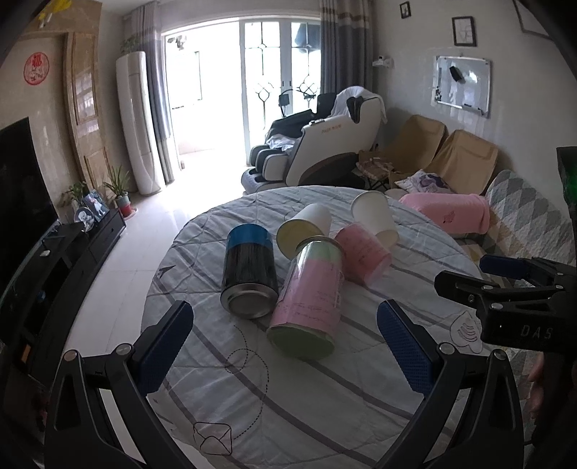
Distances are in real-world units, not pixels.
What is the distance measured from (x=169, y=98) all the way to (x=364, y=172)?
7.972ft

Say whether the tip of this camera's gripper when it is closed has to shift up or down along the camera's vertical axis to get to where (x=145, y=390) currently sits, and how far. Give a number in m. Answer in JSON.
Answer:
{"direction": "down", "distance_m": 0.020}

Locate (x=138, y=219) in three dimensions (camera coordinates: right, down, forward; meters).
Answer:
(-1.380, -0.176, 1.790)

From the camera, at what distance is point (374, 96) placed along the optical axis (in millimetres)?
1606

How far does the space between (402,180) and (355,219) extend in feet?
3.913

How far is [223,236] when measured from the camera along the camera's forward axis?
368 millimetres

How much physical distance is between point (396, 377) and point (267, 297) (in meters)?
0.163

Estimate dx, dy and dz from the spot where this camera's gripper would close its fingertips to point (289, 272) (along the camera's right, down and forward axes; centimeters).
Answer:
(0.6, 0.4, 11.0)

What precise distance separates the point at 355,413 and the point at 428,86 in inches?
86.25

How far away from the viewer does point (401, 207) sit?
1.460 feet

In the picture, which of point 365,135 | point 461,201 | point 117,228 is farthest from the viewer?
point 365,135

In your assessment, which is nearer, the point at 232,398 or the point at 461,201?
the point at 232,398

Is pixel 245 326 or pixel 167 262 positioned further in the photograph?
pixel 167 262

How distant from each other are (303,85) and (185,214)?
81.32 inches

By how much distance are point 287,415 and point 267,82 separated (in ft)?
9.641

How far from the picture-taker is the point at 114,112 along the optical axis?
1.608 meters

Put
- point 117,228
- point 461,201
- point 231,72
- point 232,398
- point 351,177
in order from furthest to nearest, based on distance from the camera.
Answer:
point 231,72, point 351,177, point 117,228, point 461,201, point 232,398

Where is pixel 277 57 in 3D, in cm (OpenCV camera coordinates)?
(-7.1, -218.1, 205.0)

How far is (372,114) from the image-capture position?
167.3 centimetres

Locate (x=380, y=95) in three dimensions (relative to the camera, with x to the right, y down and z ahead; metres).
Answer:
(1.157, -1.701, 2.071)

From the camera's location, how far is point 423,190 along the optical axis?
109.0 centimetres

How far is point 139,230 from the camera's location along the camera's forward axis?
163.9 centimetres

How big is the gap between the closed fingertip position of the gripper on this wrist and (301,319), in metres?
0.060

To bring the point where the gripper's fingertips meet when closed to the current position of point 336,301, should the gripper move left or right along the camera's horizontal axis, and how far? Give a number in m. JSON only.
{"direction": "right", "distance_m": 0.051}

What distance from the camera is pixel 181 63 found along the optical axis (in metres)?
2.074

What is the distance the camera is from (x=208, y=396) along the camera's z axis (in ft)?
0.540
